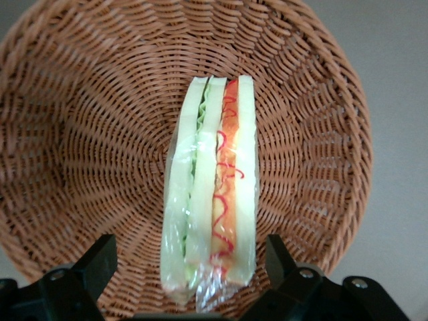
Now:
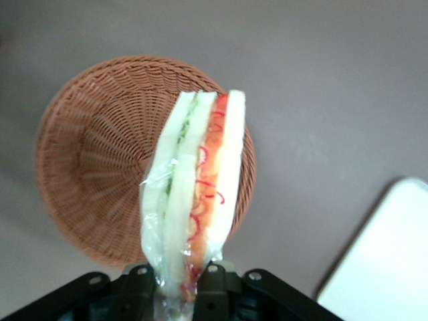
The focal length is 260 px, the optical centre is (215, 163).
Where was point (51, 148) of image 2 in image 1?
[11, 106]
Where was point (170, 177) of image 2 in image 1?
moved
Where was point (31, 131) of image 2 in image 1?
out of view
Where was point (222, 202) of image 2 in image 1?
moved
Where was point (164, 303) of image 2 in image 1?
moved
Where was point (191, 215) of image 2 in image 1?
moved
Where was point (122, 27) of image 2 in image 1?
out of view
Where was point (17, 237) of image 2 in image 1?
out of view
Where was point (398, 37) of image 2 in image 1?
out of view
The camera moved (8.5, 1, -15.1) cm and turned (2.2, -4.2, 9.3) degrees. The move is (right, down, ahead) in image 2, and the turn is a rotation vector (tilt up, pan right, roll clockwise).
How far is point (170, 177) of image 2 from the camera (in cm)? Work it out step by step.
In image 1: it moved, so can't triangulate
Estimated depth ≈ 12.6 cm
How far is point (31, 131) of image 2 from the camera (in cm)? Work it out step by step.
In image 1: out of view, so can't triangulate
Estimated depth ≈ 39.2 cm
